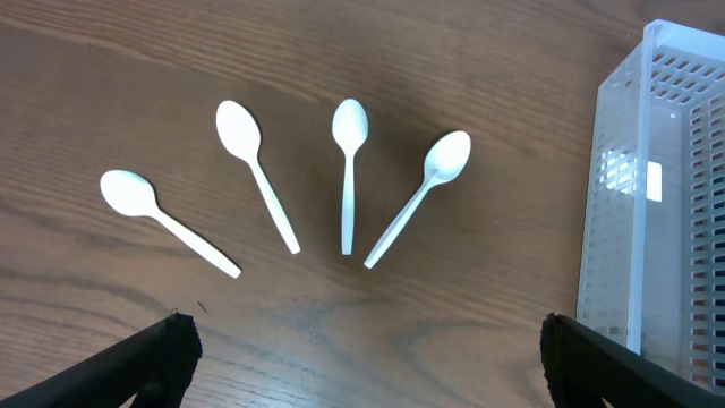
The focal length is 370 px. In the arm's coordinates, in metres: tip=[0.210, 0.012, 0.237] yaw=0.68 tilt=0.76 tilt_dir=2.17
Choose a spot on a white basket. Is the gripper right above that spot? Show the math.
White basket: at (653, 253)
Spot straight below the gripper: (341, 324)
Error right in the image: about 0.314 m
Error up in the image: about 0.072 m
Image right, in the arm's axes = (cos(yaw), sin(yaw)) = (cos(0.68), sin(0.68)) = (0.778, 0.629)
Image up, in the arm's axes = (-sin(yaw), cos(yaw)) = (-0.629, 0.778)
Move = error right * image right + error up * image up = 0.314 * (0.778, 0.629) + 0.072 * (-0.629, 0.778) = (0.199, 0.254) m
Target = tip + move = (0.210, 0.012) + (0.199, 0.254) = (0.409, 0.266) m
Distance to move = sqrt(0.199^2 + 0.254^2) = 0.323 m
Lined up (within 0.02 m)? 0.323 >= 0.02, so no
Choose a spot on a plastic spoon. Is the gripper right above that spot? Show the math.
Plastic spoon: at (238, 129)
Spot straight below the gripper: (341, 324)
Error right in the image: about -0.108 m
Error up in the image: about 0.183 m
Image right, in the arm's axes = (cos(yaw), sin(yaw)) = (cos(0.68), sin(0.68)) = (0.778, 0.629)
Image up, in the arm's axes = (-sin(yaw), cos(yaw)) = (-0.629, 0.778)
Move = error right * image right + error up * image up = -0.108 * (0.778, 0.629) + 0.183 * (-0.629, 0.778) = (-0.199, 0.074) m
Target = tip + move = (0.210, 0.012) + (-0.199, 0.074) = (0.011, 0.086) m
Distance to move = sqrt((-0.199)^2 + 0.074^2) = 0.212 m
Lined up (within 0.02 m)? 0.212 >= 0.02, so no
